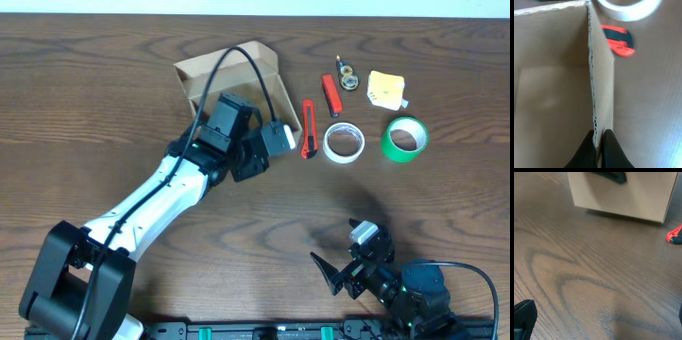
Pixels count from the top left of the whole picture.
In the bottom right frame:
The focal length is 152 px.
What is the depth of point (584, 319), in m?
0.209
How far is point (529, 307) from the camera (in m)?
0.089
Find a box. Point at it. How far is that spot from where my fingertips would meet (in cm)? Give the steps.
Where the fingertips would meet: pixel (606, 311), depth ~ 9.5 cm
Box: pixel (622, 195), depth ~ 26.7 cm
Forward = object depth - fingertip depth = 26.7 - 9.5 = 17.2 cm
Right of the fingertips ~ 2.8 cm
Down from the fingertips ~ -14.0 cm
Total distance = sqrt(forward**2 + right**2 + down**2) = sqrt(17.2**2 + 2.8**2 + (-14.0)**2) = 22.4 cm
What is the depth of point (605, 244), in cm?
29.8
